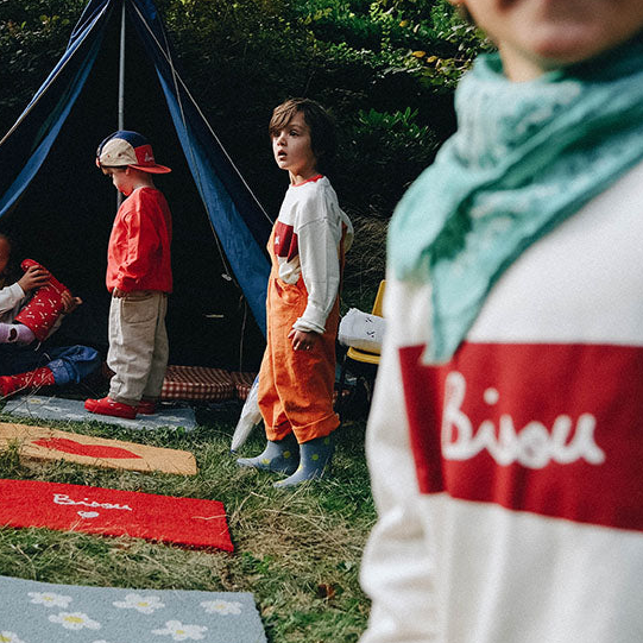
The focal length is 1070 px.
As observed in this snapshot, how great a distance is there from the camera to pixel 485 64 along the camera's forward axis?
1012mm

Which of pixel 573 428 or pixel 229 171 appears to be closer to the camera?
pixel 573 428

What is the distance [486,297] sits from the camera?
897mm

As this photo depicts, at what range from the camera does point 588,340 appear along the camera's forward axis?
82cm

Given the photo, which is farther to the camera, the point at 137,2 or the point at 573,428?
the point at 137,2

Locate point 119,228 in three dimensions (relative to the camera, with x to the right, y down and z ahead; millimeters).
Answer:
(-1150, -528, 6011)

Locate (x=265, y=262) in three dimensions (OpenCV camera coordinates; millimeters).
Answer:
(-314, -335, 5979)

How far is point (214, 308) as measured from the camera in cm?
740

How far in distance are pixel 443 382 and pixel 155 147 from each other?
22.3ft

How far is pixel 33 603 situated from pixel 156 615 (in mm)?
363

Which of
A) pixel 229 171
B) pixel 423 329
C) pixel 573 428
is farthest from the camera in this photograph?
pixel 229 171

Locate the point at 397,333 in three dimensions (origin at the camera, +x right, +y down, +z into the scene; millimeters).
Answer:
(71, 11, 1018)

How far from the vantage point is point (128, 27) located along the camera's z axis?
6.82m

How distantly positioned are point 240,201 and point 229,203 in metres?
0.11

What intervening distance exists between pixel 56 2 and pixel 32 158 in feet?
11.7

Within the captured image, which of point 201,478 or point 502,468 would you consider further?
point 201,478

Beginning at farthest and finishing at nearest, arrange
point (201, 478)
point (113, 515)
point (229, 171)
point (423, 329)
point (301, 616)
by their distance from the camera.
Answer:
point (229, 171)
point (201, 478)
point (113, 515)
point (301, 616)
point (423, 329)

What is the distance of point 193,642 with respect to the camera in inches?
120

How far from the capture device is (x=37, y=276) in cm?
654

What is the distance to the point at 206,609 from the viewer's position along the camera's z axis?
10.9ft

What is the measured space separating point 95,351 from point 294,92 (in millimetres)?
3498

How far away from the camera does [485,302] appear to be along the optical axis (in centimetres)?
90

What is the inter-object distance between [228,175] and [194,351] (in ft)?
5.17
